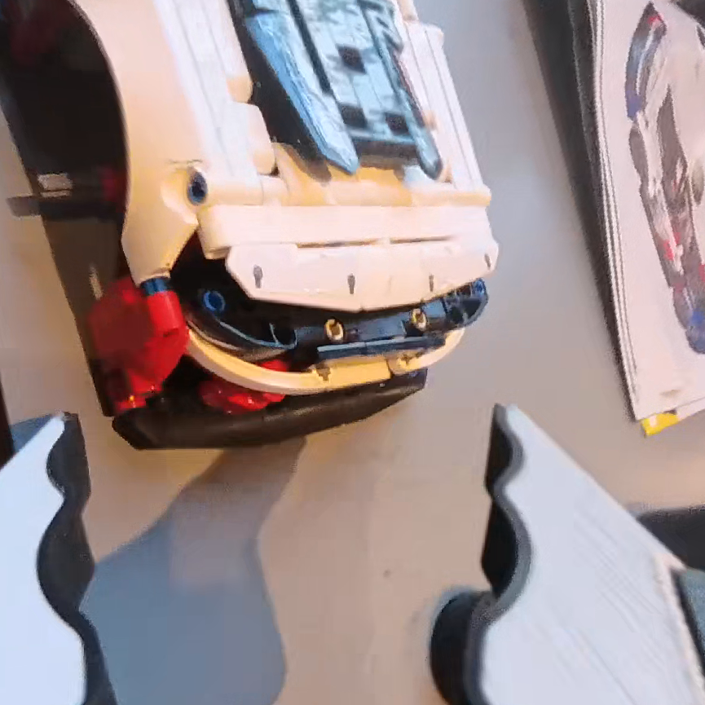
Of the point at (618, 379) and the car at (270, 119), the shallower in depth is the car at (270, 119).
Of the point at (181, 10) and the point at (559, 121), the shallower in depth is the point at (181, 10).
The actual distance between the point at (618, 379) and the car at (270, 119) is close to 26.7 centimetres.
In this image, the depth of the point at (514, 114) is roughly 35.7 centimetres.
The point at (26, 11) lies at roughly 15.3 centimetres from the camera.
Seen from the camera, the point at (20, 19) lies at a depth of 15.5 centimetres.
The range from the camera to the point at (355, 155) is 15.9 centimetres.
